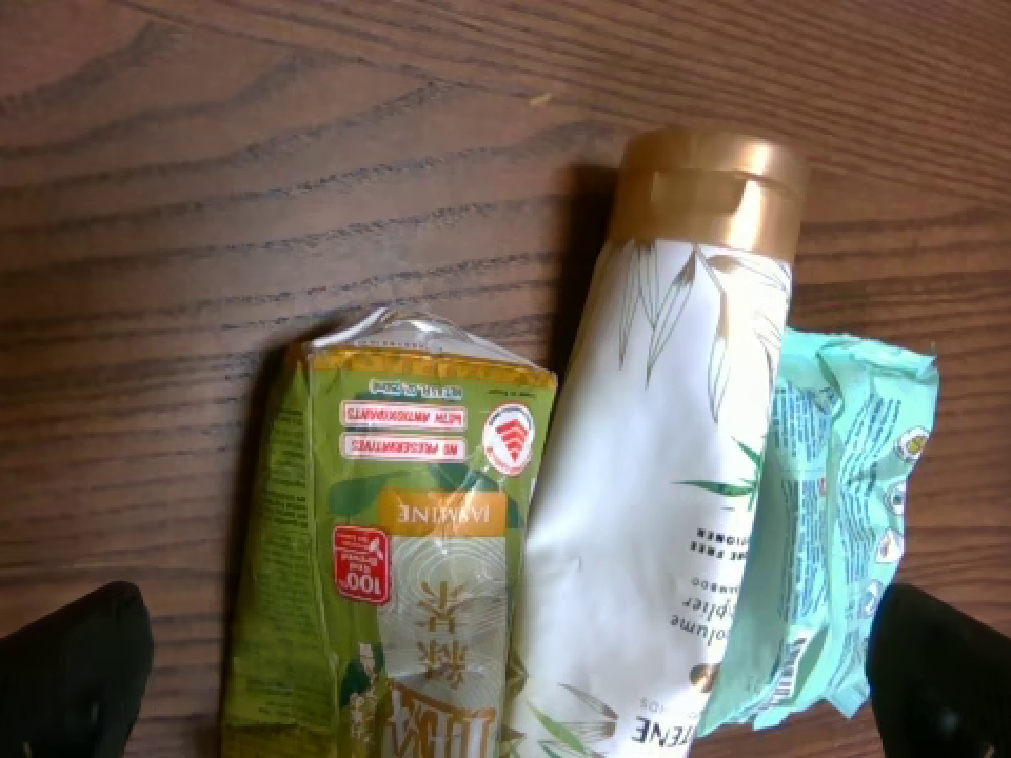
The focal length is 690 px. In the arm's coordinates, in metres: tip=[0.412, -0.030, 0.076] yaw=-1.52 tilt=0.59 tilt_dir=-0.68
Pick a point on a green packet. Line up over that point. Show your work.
Green packet: pixel (407, 422)
Spot straight below the gripper: (408, 550)
Gap right in the image ~ -0.001 m
Gap up in the image ~ 0.025 m
Image right, in the arm's axes = (cos(yaw), sin(yaw)) = (cos(-1.52), sin(-1.52)) = (0.051, -0.999)
Image up, in the arm's axes = (-sin(yaw), cos(yaw)) = (0.999, 0.051)
Move = gap right * image right + gap up * image up = -0.001 * (0.051, -0.999) + 0.025 * (0.999, 0.051) = (0.025, 0.002) m
New position = tip + move = (0.412, -0.030) + (0.025, 0.002) = (0.437, -0.028) m
Length of the move = sqrt(0.025**2 + 0.002**2) = 0.025 m
Lined up to begin with (within 0.02 m)? 0.025 >= 0.02, so no
